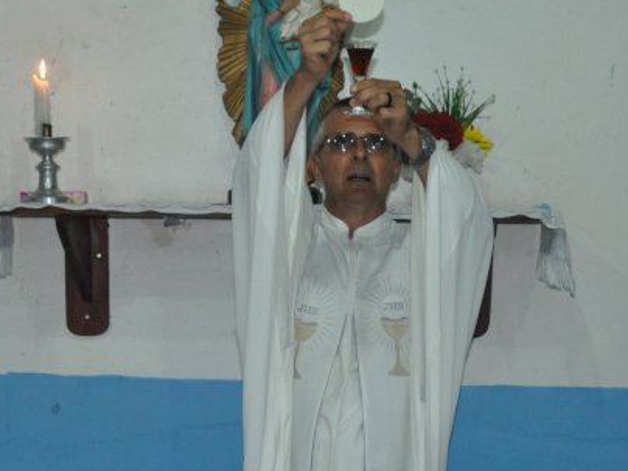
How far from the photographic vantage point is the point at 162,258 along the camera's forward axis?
3722 millimetres

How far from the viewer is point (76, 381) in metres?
3.71

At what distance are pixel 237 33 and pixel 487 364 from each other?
1.23 m

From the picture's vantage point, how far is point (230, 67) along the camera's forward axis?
11.9ft

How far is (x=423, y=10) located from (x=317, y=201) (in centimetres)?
69

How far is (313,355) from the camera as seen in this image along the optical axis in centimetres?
306

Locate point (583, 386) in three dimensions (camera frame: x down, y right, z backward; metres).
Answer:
(0.45, 0.81, -3.70)

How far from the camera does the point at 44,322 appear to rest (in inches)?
147

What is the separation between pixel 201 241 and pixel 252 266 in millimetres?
775

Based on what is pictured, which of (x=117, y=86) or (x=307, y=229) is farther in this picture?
(x=117, y=86)

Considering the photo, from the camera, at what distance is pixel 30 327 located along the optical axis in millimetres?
3727

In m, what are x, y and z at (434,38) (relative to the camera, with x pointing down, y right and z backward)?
(-0.59, 0.36, -3.68)

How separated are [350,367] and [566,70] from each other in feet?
3.97

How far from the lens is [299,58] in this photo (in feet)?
11.6

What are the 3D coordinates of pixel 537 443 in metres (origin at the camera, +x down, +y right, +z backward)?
(0.63, 0.67, -3.69)

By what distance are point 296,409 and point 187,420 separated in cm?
75

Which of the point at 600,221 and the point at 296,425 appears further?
the point at 600,221

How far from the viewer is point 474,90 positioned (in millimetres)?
3679

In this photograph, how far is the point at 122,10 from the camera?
3705mm

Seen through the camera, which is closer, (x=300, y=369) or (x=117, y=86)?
(x=300, y=369)

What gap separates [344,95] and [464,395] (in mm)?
967
